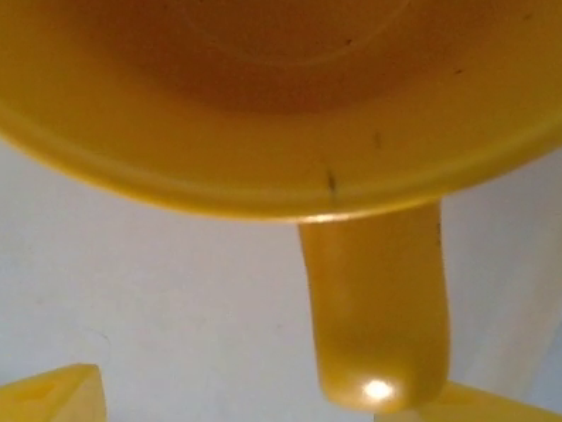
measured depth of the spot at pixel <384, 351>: 63 millimetres
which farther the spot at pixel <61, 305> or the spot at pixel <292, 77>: The spot at pixel <61, 305>
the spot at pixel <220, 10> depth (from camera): 122 millimetres
